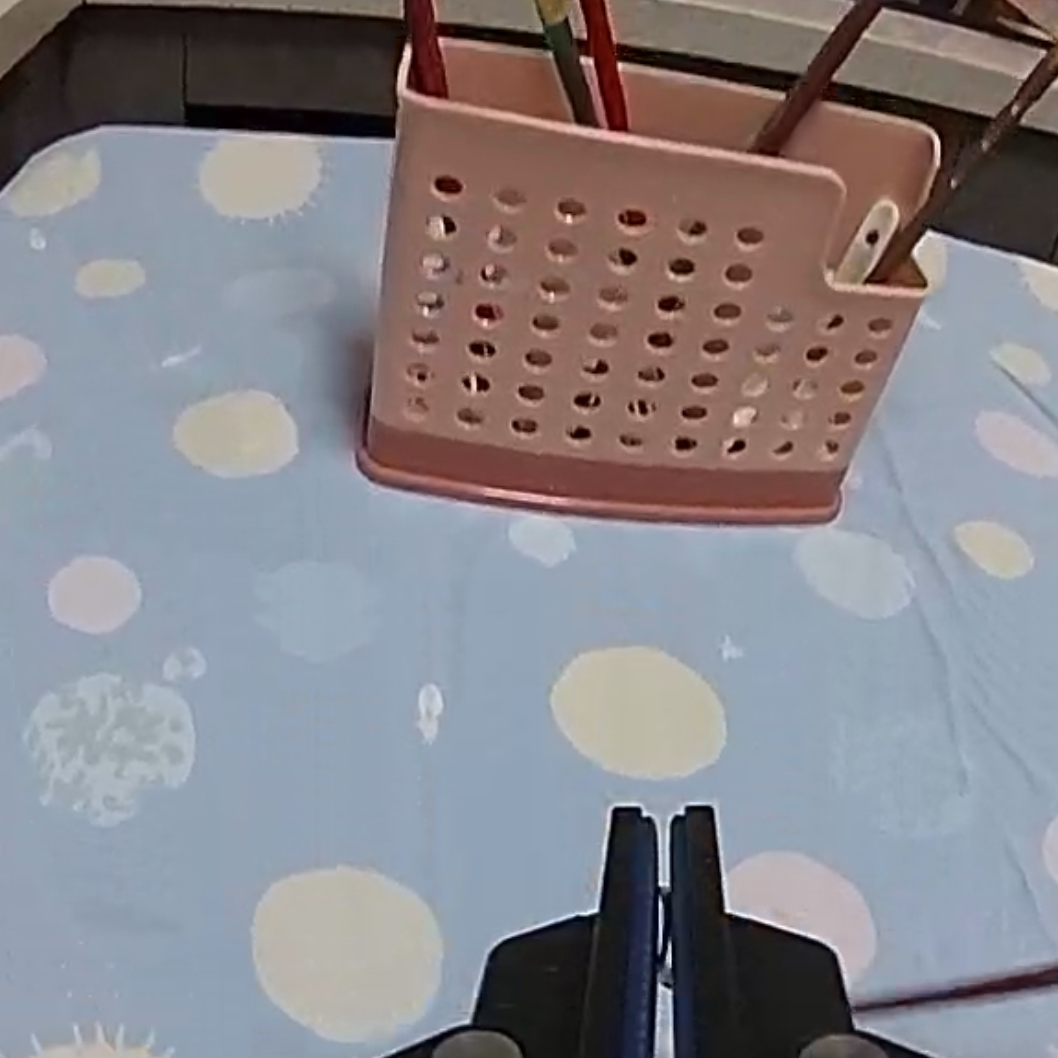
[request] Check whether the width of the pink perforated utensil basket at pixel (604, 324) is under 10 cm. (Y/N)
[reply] N.
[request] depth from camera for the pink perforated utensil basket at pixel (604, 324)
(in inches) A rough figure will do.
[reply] 14 in.
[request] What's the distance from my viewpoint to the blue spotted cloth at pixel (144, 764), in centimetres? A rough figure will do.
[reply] 29 cm.
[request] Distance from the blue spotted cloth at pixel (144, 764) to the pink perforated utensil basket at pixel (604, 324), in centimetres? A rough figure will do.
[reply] 20 cm.
